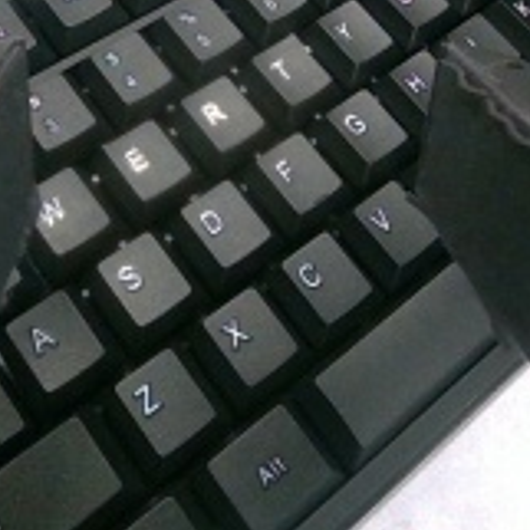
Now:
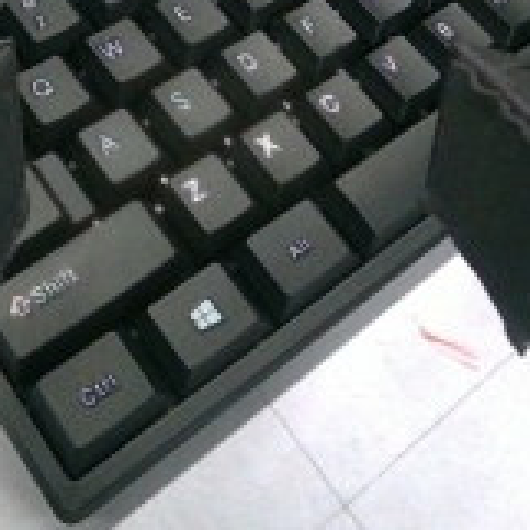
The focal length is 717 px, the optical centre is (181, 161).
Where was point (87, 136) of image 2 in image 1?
[16, 329]
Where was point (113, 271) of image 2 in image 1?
[44, 513]
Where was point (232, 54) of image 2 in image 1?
[194, 212]
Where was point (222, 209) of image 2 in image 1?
[178, 422]
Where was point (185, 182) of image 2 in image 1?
[135, 388]
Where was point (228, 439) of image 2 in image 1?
out of view
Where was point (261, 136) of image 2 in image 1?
[227, 321]
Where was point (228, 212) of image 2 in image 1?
[186, 426]
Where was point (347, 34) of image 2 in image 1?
[330, 182]
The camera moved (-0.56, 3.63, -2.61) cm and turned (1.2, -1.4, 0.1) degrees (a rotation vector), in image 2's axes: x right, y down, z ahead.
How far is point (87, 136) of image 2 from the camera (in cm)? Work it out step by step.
Match in image 1: (16, 329)
Lens distortion: small
Corrected for the turn = (16, 329) rotated by (-1.2, 1.4, -0.1) degrees = (34, 344)
Parallax in y = 344 - 136 = 208 px
Pixels from centre = 344 - 161 = 183 px
Depth = (focal length * move down - pixels from centre * move ahead) / parallax = (717 * 3.63 - 183 * (-2.61)) / 208 = (2602.71 - (-477.63)) / 208 = 3080.34 / 208 = 14.8 cm
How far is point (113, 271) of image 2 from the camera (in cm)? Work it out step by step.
Match in image 1: (44, 513)
Lens distortion: small
Corrected for the turn = (44, 513) rotated by (-1.2, 1.4, -0.1) degrees = (61, 530)
Parallax in y = 530 - 271 = 259 px
Pixels from centre = 530 - 161 = 369 px
Depth = (focal length * move down - pixels from centre * move ahead) / parallax = (717 * 3.63 - 369 * (-2.61)) / 259 = (2602.71 - (-963.09)) / 259 = 3565.8 / 259 = 13.8 cm
